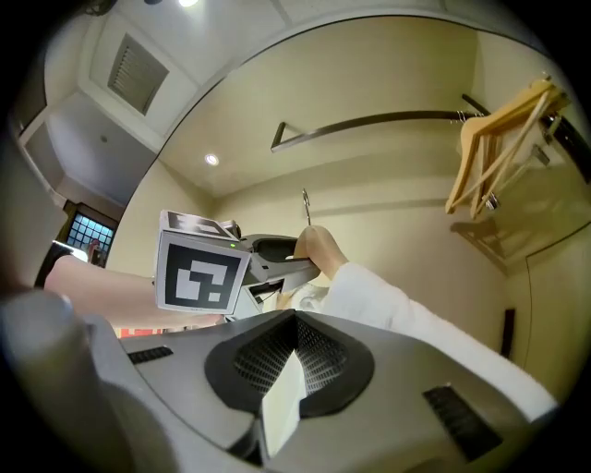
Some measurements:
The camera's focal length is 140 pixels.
(1) Find the distance between pixel (195, 234) and the camera. Measure in centimeters.
Solution: 9.0
(2) Which has the lower depth value, pixel (211, 297) or pixel (384, 334)?
Solution: pixel (384, 334)
(3) Guess how far pixel (187, 227) is from the lens. Measure in centimeters.
Solution: 9.3
(4) Which is nearest the camera out of pixel (337, 124) and pixel (176, 227)?
Solution: pixel (176, 227)
(5) Give the depth of pixel (236, 158) relative to the camera. Measure in centimeters.
Solution: 69.0
